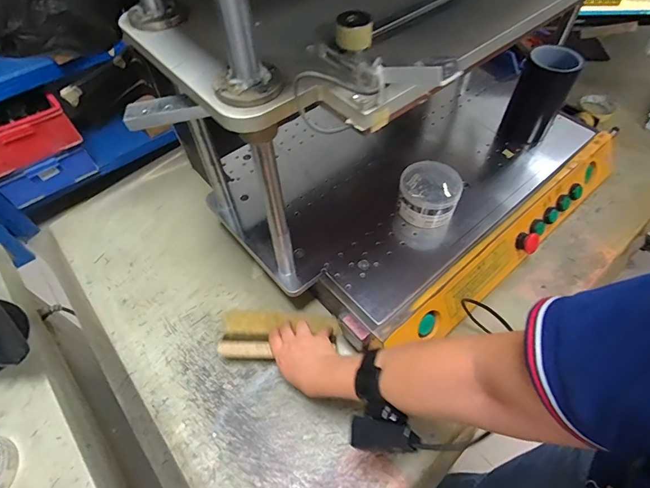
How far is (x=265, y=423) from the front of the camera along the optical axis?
56.1 cm

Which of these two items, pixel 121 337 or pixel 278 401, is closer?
pixel 278 401

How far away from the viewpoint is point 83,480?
522 mm

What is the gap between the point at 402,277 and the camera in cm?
59.7

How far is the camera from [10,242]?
1.60 meters

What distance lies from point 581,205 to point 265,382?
688mm

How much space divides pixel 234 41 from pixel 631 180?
0.86 meters

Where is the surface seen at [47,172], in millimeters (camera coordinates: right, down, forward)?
(-1098, -284, 1537)

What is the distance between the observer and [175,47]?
15.40 inches

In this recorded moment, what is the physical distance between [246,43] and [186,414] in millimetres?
505

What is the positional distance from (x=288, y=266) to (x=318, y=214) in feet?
0.42

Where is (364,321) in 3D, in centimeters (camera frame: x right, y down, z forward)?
(5.7, 11.2, 55.8)

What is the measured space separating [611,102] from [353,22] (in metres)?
0.86

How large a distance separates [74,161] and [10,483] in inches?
54.40

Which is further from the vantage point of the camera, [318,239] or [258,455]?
[318,239]

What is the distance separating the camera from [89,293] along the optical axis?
0.70m

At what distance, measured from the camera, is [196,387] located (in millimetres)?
593

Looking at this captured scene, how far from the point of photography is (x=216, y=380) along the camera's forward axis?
23.61 inches

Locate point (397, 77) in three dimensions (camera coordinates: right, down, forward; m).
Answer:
(0.057, -0.131, 0.301)

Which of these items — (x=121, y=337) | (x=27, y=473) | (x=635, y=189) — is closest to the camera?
(x=27, y=473)

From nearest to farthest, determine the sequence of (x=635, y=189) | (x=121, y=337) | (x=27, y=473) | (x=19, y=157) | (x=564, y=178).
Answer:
(x=27, y=473) → (x=121, y=337) → (x=564, y=178) → (x=635, y=189) → (x=19, y=157)

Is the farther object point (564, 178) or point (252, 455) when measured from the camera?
point (564, 178)

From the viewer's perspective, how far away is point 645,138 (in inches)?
34.13
